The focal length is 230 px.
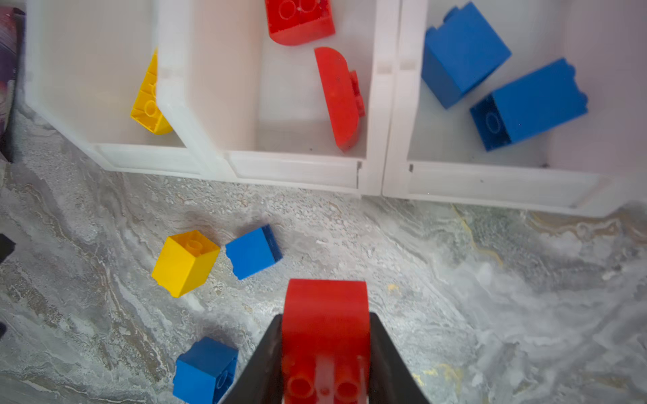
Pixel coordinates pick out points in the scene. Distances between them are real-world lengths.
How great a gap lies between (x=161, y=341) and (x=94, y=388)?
0.115m

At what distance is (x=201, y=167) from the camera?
168 millimetres

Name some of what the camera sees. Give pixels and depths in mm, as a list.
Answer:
- bins (297, 171): 154 mm
- round-topped red brick (325, 297): 86 mm

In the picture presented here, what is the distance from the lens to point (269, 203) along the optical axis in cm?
20.4

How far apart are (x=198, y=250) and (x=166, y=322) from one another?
0.334 feet

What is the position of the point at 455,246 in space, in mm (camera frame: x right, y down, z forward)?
(97, 34, 170)

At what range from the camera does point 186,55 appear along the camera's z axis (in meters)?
0.124

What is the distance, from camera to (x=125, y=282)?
24.4 cm

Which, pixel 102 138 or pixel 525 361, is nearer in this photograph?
pixel 525 361

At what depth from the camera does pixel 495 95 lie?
0.428 ft

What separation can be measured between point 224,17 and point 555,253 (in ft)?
0.878

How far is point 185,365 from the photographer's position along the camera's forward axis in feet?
0.632

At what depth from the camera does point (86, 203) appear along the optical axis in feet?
0.829

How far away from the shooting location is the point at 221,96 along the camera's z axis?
152 millimetres

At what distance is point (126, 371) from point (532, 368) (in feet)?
1.244

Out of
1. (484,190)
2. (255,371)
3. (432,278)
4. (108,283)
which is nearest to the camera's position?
(255,371)

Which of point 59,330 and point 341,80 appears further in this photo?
point 59,330

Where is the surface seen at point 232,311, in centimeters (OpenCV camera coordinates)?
(-8.8, 10.2, 21.6)
